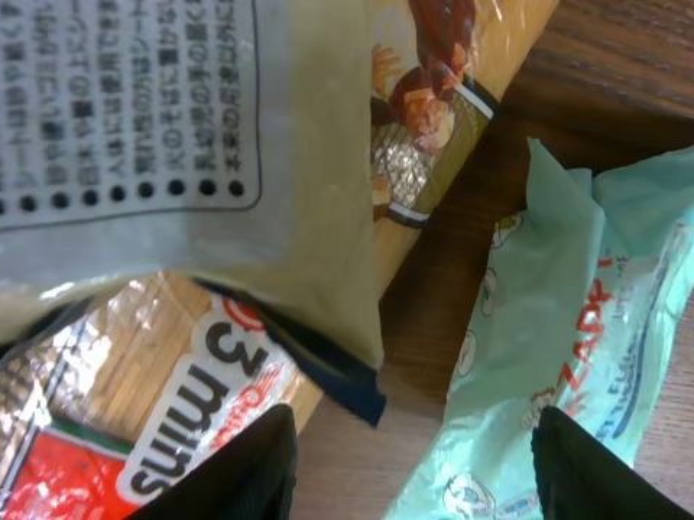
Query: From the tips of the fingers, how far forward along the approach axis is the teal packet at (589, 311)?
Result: 1.4 cm
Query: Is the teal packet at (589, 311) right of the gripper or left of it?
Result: Right
